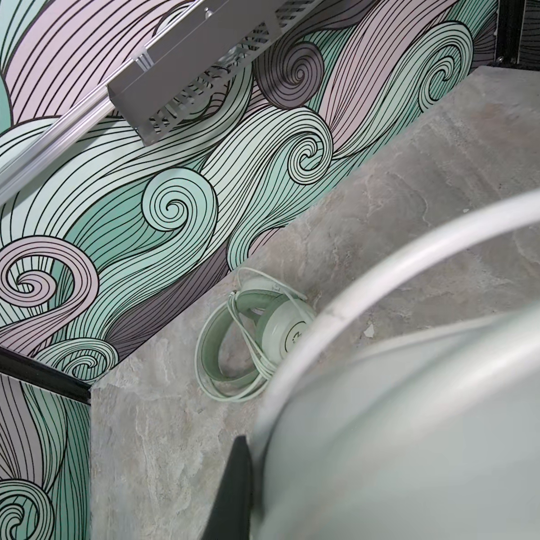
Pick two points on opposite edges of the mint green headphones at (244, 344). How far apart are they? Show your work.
Actual size ≈ 23.0 cm
Edges: (212, 398), (282, 283)
Apparent size = √((282 − 212)² + (398 − 283)²) = 135 px
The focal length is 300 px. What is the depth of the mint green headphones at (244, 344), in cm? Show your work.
Distance = focal length × actual size / apparent size = 300 × 23.0 / 135 = 51.1 cm
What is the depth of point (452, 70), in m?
0.67
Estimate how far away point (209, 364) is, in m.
0.54
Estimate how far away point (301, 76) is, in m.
0.56
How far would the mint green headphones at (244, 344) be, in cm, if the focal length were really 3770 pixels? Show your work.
Distance = focal length × actual size / apparent size = 3770 × 23.0 / 135 = 642.3 cm
